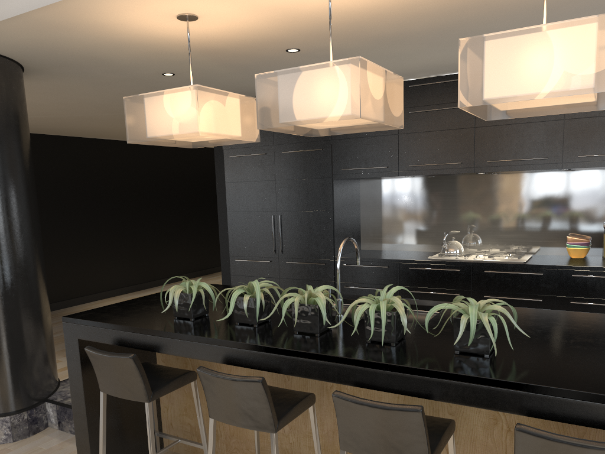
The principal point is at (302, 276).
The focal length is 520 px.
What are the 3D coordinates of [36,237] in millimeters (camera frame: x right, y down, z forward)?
(-2034, -298, 3985)

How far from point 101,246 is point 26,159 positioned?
17.5 ft

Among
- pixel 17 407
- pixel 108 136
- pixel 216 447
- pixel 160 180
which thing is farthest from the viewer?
pixel 160 180

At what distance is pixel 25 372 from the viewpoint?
12.6ft

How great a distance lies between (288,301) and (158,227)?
8.18 meters

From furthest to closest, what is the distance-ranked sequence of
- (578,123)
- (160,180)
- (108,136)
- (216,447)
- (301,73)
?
(160,180) > (108,136) > (578,123) > (216,447) > (301,73)

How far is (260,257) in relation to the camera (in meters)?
6.06

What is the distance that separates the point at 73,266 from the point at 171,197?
2.58 m

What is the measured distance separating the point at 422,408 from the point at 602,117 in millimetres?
3482

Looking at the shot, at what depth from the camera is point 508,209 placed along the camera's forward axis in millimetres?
5272

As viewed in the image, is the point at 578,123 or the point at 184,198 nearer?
the point at 578,123

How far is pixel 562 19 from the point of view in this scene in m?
3.24

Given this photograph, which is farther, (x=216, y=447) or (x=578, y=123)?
(x=578, y=123)

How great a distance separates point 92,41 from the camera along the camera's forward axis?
11.0 ft

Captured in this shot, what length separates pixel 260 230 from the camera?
6.00 meters

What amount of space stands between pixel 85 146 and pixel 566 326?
8.19 m

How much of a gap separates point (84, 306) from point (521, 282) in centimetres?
676

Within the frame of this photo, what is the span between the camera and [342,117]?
7.50 feet

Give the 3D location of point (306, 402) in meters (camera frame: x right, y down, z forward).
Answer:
(0.02, 0.62, 2.56)

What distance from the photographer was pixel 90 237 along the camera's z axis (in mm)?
8802

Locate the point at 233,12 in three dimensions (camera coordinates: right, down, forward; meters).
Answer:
(-0.39, -1.47, 2.90)

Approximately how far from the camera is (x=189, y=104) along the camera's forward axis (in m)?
2.70
